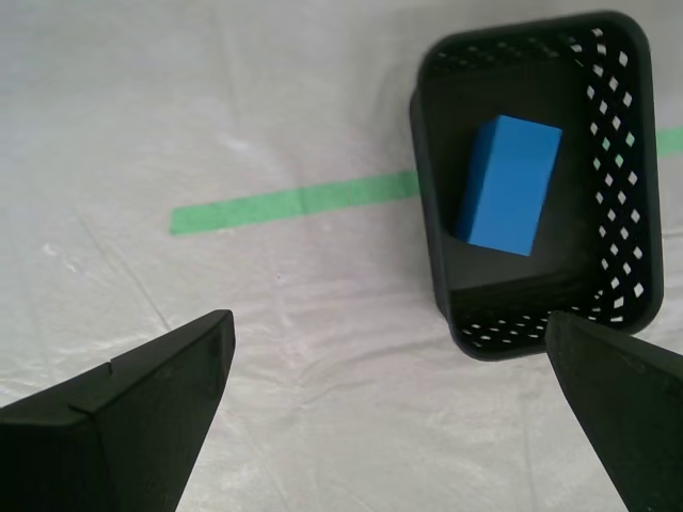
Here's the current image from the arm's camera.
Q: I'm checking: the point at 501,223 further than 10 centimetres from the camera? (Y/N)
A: Y
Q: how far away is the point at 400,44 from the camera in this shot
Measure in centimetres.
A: Its depth is about 28.2 centimetres.
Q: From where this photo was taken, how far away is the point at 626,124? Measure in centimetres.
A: It's roughly 25.7 centimetres from the lens.
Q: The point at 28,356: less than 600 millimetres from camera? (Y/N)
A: Y
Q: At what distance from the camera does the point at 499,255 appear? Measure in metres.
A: 0.307 metres.
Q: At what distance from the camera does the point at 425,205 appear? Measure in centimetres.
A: I'd estimate 28.4 centimetres.
